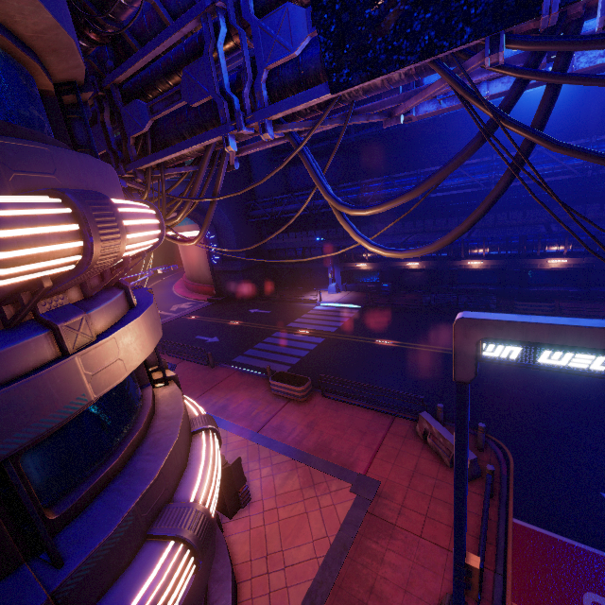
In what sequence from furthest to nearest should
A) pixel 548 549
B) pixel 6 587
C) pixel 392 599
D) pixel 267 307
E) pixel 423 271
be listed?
pixel 267 307
pixel 423 271
pixel 548 549
pixel 392 599
pixel 6 587

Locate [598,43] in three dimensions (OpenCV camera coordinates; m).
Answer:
(3.51, -3.08, 3.59)

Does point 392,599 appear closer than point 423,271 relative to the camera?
Yes

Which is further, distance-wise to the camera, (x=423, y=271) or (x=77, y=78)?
(x=423, y=271)

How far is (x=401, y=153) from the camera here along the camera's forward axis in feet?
116

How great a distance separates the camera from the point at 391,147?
36.3 m

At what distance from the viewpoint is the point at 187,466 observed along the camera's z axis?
18.6ft

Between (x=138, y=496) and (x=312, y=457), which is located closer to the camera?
(x=138, y=496)

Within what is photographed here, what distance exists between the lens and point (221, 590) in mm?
7133

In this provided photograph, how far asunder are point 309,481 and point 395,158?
36.0 m

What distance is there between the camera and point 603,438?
10719 mm

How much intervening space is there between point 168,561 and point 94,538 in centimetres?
102

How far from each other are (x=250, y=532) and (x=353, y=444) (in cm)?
465

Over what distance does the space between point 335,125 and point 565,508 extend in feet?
39.5

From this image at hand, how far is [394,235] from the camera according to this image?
2612 centimetres

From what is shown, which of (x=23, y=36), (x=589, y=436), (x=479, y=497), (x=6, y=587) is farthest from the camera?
(x=589, y=436)

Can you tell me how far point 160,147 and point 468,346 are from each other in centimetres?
932

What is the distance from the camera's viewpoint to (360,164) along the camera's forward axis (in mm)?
35688

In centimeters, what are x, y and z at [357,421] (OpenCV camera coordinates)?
(238, 511, 1302)

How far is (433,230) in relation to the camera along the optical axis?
25688mm

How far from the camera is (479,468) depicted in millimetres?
9617

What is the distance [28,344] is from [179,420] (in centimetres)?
329

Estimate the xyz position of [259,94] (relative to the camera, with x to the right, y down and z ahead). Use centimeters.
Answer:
(-84, -406, 589)
